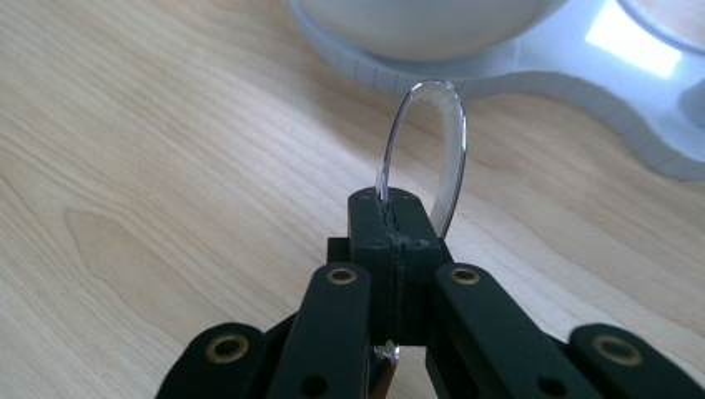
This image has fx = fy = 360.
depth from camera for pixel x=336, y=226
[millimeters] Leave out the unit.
157
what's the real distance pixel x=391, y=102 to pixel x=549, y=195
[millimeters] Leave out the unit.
83
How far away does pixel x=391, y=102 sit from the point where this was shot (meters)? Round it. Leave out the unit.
0.17
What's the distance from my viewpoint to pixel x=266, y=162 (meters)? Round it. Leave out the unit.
0.17
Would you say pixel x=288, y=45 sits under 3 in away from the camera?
No
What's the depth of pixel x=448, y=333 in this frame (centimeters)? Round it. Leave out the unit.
7
